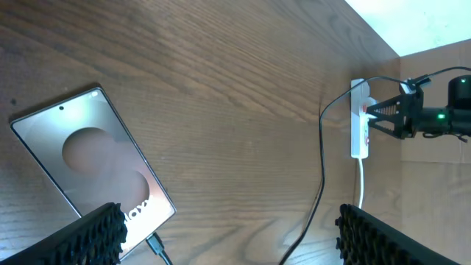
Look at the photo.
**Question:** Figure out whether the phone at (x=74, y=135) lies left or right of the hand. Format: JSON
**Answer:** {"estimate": "left"}

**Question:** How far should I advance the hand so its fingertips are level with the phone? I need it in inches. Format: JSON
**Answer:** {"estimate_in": 4.9}

